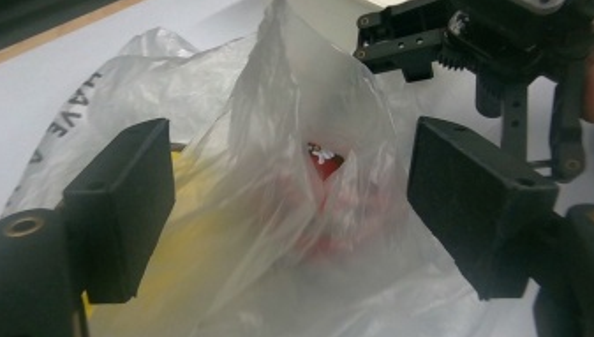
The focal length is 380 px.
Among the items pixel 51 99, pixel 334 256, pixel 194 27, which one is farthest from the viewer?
pixel 194 27

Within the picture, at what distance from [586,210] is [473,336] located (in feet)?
0.599

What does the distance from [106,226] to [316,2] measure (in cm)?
31.9

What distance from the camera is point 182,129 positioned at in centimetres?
23.5

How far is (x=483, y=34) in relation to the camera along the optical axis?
0.202m

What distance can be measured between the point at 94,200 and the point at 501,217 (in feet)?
0.255

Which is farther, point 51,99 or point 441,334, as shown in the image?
point 51,99

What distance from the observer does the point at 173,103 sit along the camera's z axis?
9.52 inches

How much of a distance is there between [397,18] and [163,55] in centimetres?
16.2

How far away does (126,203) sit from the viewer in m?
0.075

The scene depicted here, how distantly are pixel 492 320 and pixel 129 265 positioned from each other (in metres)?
0.225

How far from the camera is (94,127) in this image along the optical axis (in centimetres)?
23.5

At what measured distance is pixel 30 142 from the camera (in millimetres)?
283

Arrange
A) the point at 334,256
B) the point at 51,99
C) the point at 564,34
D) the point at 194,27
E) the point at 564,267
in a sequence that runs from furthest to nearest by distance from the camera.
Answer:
the point at 194,27 > the point at 51,99 > the point at 334,256 > the point at 564,34 > the point at 564,267

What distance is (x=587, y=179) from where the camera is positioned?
31.1 centimetres

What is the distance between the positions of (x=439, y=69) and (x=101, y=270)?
1.034 ft

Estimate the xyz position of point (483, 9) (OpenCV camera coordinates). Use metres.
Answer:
(0.092, -0.079, 0.194)

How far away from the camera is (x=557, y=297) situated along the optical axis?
0.069 metres

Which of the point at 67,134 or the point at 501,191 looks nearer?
the point at 501,191

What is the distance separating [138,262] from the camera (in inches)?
3.17

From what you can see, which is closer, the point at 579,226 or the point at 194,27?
the point at 579,226

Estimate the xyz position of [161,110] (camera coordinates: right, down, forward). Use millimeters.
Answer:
(-88, -38, 240)

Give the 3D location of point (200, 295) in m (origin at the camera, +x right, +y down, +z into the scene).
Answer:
(-0.052, 0.068, 0.203)
